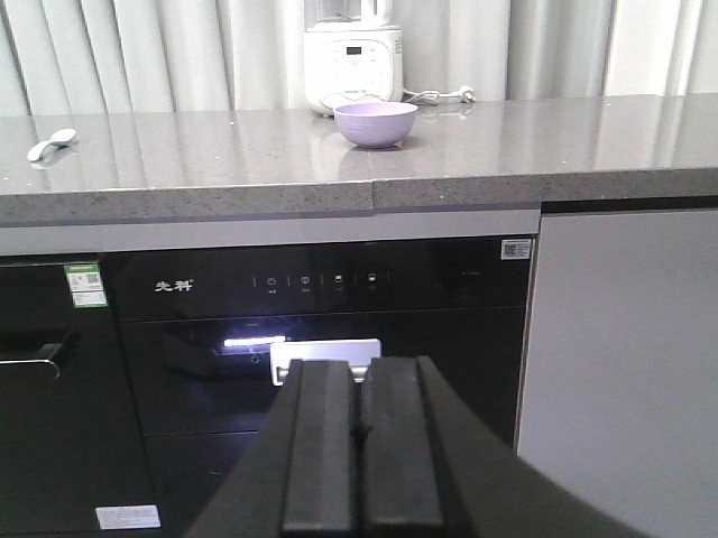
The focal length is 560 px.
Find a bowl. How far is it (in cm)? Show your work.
Pixel: (367, 123)
Edge pixels: (338, 124), (412, 124)
Span in pixels = 412 − 338 = 74 px
Real span ≈ 11.4 cm
Depth = focal length × real span ÷ span in pixels = 560 × 11.4 ÷ 74 = 86.3 cm
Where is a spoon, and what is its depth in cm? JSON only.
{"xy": [61, 139], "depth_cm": 95.7}
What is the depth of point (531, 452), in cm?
90.3
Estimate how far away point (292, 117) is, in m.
1.197
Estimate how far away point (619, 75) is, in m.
1.295
